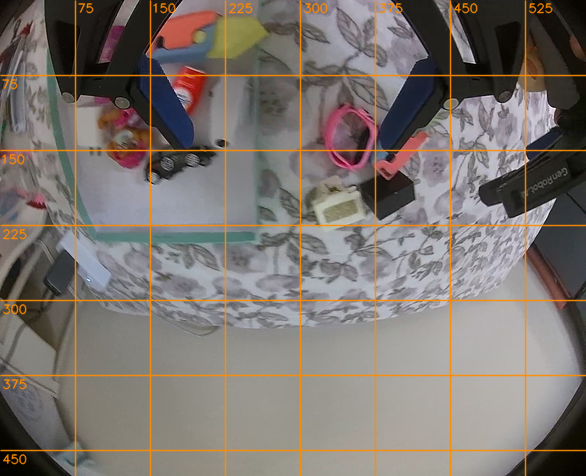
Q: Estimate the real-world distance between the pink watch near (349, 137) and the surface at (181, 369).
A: 0.493 meters
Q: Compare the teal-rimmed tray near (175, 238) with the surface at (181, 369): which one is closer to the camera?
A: The teal-rimmed tray near (175, 238)
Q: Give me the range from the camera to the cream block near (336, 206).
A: 0.238 meters
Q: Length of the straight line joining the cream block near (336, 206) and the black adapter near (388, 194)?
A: 0.057 meters
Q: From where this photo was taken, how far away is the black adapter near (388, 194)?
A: 0.216 meters
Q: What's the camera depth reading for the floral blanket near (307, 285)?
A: 0.345 meters
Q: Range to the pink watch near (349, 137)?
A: 0.214 meters
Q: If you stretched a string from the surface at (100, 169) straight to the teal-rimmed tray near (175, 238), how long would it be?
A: 0.130 meters
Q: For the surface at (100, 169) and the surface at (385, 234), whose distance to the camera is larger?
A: The surface at (385, 234)
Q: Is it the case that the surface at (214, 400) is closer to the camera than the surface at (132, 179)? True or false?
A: False
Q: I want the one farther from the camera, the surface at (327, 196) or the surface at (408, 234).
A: The surface at (408, 234)
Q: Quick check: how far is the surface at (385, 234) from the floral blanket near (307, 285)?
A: 0.144 meters
